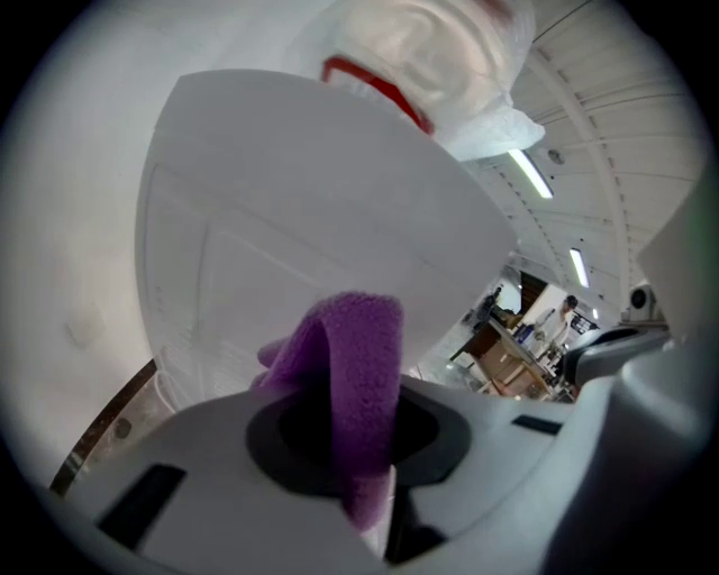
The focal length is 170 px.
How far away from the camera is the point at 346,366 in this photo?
66 millimetres

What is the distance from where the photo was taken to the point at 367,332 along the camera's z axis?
0.222ft

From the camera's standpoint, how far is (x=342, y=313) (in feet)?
0.226

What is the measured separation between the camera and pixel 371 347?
2.65 inches

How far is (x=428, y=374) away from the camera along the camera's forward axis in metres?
1.388

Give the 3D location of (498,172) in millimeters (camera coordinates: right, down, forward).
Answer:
(2265, -1863, 1949)

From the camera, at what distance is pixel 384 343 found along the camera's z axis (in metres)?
0.067

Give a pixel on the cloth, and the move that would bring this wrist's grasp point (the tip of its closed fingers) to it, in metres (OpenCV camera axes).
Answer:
[362, 372], offset (-0.006, -0.018, -0.044)

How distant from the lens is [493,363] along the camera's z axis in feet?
5.260

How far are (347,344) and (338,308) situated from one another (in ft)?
0.050

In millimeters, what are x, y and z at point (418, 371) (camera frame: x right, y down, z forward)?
(528, 735, 1346)

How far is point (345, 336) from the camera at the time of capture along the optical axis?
6.7 centimetres

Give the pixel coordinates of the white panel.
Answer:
[302,213]

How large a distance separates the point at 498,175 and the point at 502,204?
86.3 cm
